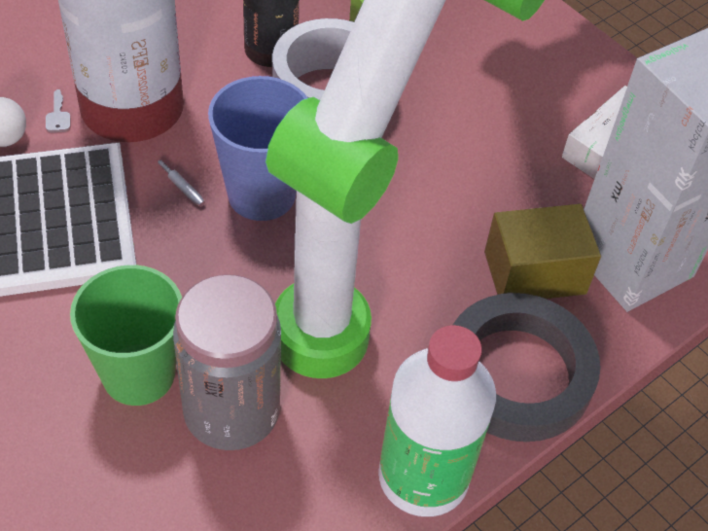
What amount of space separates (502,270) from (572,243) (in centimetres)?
5.5

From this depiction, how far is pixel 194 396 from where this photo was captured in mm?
726

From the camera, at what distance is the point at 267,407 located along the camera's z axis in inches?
29.55

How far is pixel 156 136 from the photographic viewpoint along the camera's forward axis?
946 mm

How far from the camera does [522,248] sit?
32.83 inches

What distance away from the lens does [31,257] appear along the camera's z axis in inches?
33.26

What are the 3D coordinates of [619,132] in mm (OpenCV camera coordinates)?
(184, -92, 786)

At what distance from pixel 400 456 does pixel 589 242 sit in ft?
0.785

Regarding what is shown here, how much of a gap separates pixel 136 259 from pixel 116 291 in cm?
9.7

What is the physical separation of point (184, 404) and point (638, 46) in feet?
4.672

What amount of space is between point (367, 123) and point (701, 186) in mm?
257

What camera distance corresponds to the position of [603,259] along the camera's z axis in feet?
2.842

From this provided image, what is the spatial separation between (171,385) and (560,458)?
797mm

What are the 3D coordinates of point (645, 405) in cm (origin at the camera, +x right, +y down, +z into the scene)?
(39.4, 18.9, 153.1)

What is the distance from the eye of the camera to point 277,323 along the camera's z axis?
28.27 inches

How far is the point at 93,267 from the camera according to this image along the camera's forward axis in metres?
0.846

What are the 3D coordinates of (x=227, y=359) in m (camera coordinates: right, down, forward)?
(-0.077, 0.057, 0.682)

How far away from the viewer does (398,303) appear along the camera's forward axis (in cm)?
86.0
